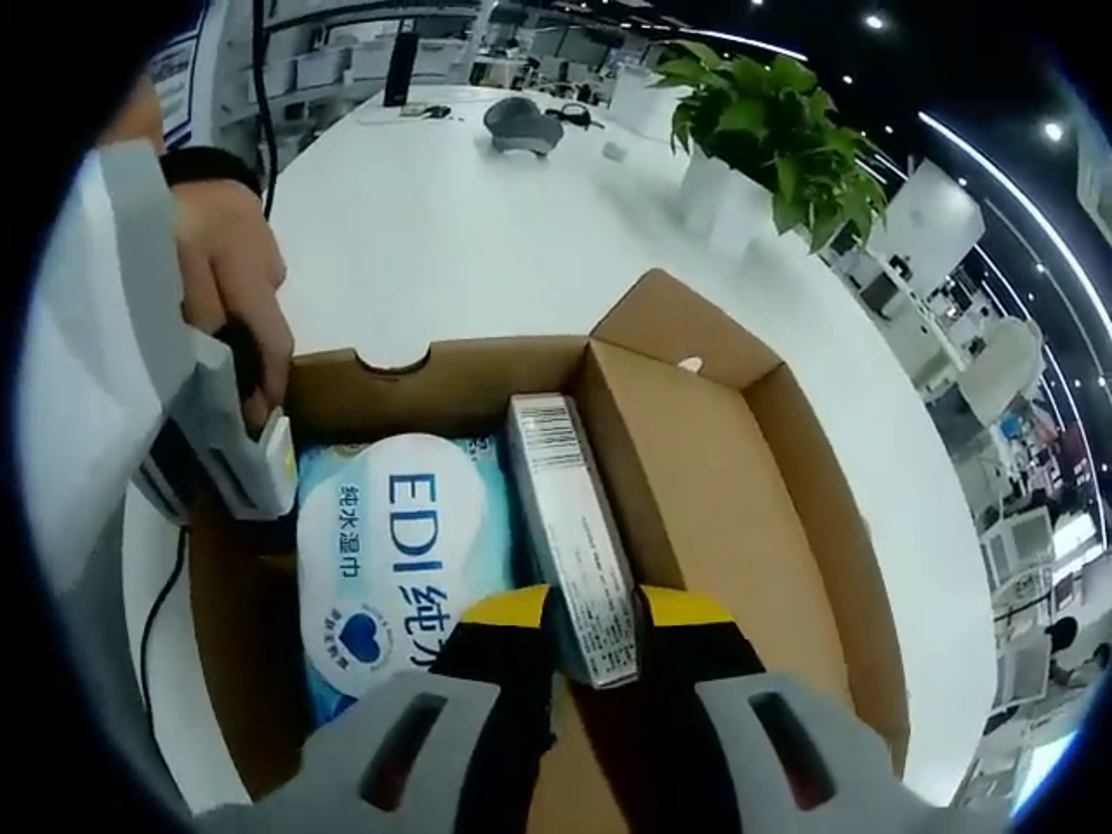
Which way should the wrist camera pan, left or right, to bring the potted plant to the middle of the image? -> Right.
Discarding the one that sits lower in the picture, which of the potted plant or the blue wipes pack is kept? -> The potted plant.
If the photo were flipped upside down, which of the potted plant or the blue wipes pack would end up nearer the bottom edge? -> The potted plant.
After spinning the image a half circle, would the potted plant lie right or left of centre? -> Left.
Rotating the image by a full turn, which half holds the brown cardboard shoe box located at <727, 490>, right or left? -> Right.
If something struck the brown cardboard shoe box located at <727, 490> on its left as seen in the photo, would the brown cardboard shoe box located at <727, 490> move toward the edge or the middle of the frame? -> The edge.
